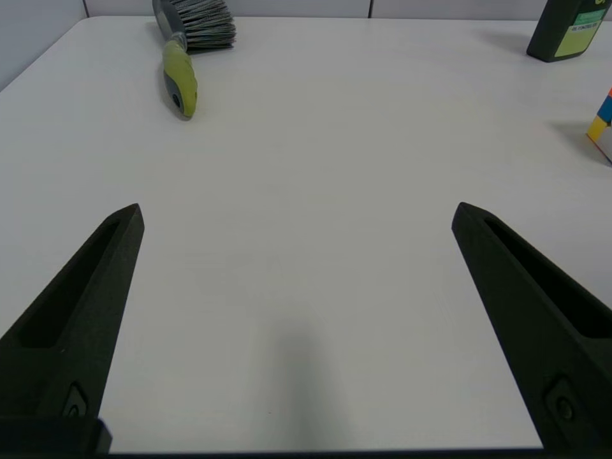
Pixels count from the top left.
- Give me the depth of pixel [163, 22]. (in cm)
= 47.2
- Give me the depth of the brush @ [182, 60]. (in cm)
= 37.1
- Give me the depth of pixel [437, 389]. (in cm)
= 19.0
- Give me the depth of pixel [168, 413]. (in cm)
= 17.3
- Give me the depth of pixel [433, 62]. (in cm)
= 49.3
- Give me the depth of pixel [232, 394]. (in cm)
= 18.1
